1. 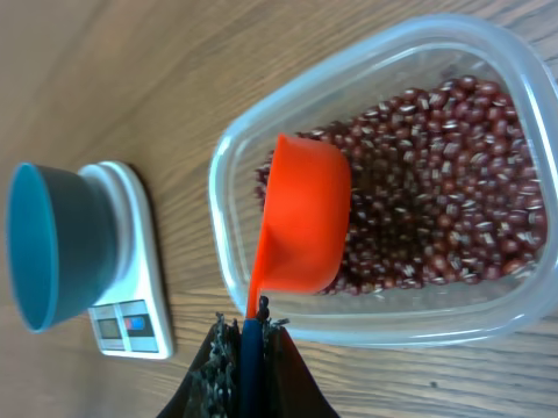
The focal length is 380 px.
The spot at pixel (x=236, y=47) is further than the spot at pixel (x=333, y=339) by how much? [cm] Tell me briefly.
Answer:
Just about 13.8 cm.
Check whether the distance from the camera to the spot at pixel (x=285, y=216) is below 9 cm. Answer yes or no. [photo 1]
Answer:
no
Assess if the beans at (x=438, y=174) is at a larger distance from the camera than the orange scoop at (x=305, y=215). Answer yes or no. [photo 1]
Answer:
yes
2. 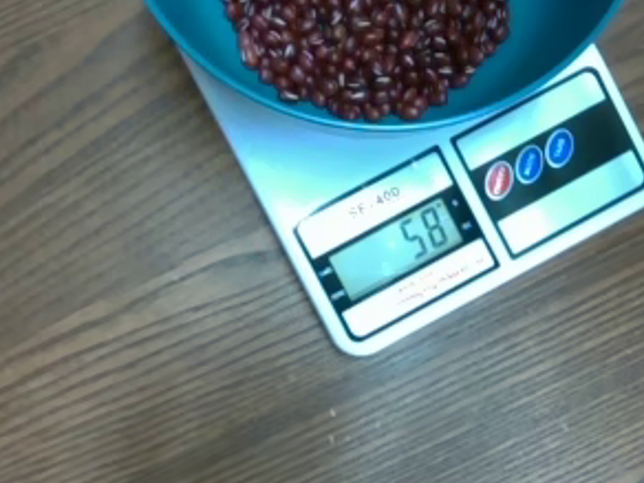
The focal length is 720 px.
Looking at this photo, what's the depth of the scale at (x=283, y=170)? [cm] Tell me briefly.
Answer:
About 29.2 cm.
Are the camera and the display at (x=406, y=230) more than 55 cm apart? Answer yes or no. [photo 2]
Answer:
no
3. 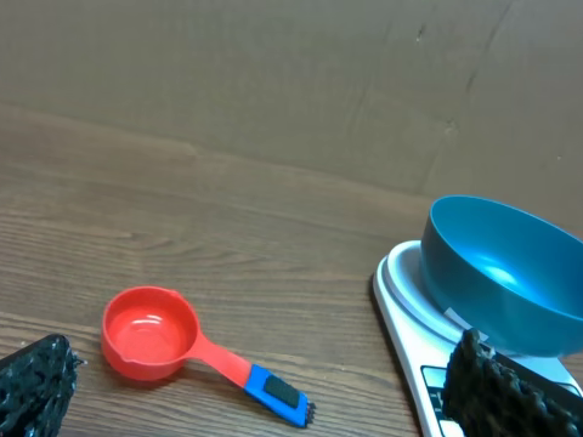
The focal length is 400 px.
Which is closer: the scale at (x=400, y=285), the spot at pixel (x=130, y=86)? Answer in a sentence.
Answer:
The scale at (x=400, y=285) is nearer.
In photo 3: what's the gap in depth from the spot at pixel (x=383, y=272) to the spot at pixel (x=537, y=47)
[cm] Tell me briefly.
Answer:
Around 17.4 cm, I think.
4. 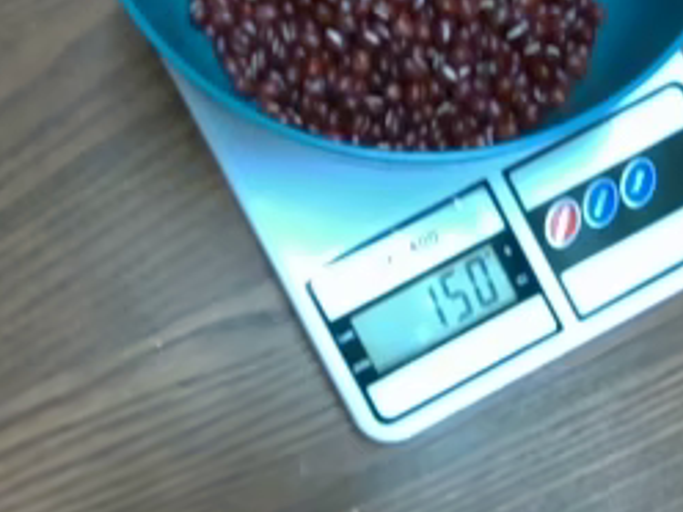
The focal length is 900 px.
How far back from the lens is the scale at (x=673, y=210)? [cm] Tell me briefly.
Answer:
Roughly 29.6 cm.
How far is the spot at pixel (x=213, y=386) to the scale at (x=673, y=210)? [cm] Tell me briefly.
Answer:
approx 16.4 cm
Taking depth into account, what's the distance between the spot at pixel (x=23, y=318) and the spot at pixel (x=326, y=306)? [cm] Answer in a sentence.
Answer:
The distance is about 10.6 cm.
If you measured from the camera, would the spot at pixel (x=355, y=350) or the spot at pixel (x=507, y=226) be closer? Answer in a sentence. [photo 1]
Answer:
It looks like the spot at pixel (x=507, y=226) is nearer.
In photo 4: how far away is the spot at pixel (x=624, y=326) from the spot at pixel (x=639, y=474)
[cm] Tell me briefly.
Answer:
About 5.1 cm.
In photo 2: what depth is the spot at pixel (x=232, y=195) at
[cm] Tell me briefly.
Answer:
Estimated at 31.1 cm.
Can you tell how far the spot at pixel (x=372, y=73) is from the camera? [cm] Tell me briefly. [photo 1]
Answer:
About 15.8 cm.
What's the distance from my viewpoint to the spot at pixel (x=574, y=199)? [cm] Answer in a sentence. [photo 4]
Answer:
That's 29.4 cm.
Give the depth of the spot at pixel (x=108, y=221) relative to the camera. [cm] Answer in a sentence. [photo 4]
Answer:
The spot at pixel (x=108, y=221) sits about 31.3 cm away.
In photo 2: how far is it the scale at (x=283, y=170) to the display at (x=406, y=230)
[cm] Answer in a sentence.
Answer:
It comes to 5.5 cm.
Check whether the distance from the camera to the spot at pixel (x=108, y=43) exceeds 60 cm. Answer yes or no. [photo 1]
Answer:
no
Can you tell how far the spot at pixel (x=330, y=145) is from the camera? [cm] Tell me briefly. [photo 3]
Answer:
61.3 cm, roughly.
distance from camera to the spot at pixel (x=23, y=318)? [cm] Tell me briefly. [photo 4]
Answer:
30.6 cm or so.
